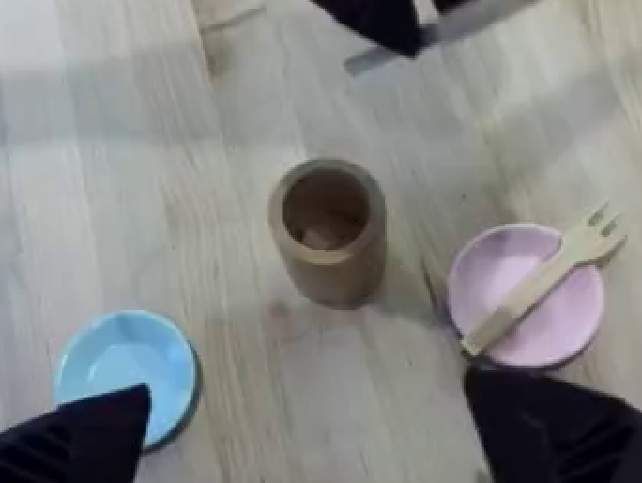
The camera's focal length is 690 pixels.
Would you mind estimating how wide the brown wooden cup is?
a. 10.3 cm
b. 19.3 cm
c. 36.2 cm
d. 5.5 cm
d.
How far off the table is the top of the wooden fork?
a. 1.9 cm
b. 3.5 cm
a.
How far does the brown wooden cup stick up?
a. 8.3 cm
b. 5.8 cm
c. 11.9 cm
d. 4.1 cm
b.
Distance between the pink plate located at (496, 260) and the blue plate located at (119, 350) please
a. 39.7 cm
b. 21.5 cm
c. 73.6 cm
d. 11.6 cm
b.
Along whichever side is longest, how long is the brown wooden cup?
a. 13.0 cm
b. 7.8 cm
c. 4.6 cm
b.
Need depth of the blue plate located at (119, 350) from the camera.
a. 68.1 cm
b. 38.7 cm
b.
